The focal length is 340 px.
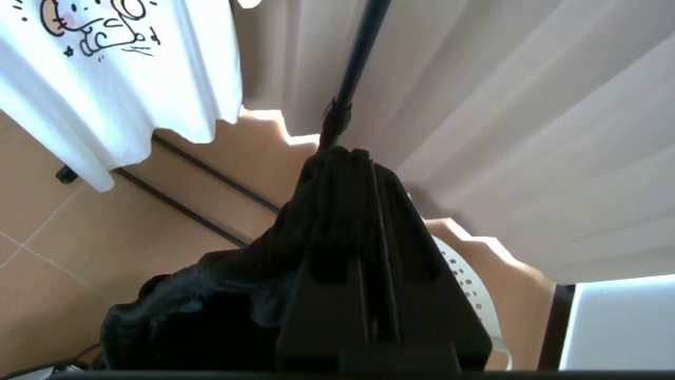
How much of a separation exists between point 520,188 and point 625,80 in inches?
16.02

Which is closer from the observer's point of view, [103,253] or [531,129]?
[531,129]

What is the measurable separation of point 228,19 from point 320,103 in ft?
1.69

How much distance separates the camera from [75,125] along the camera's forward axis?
0.65m

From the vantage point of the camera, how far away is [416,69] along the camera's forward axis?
2.724 ft

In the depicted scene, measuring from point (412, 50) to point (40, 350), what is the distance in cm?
126.4

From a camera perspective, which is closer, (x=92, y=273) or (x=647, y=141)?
(x=647, y=141)

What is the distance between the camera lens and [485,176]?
0.99 meters

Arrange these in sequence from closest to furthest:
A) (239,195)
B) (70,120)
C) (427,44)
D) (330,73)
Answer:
(70,120), (427,44), (330,73), (239,195)

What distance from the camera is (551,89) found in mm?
682

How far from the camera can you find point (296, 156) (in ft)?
4.24

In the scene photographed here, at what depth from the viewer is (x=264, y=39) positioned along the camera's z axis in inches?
36.76

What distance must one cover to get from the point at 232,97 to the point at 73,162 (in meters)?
0.36

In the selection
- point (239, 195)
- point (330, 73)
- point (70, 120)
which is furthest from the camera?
point (239, 195)

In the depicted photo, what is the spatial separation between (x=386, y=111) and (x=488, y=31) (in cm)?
39.1

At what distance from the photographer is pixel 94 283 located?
40.36 inches

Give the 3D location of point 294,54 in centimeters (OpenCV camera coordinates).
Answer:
(-10.9, -36.3, 90.2)

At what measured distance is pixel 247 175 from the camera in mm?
1230

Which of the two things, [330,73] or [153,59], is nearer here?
[153,59]

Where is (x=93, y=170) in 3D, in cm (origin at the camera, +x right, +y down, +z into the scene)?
(-53.5, -4.8, 75.0)

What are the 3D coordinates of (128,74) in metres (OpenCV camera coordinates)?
(-0.407, -0.231, 0.666)

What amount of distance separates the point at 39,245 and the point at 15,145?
1.163 feet

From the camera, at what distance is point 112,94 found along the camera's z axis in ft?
2.17
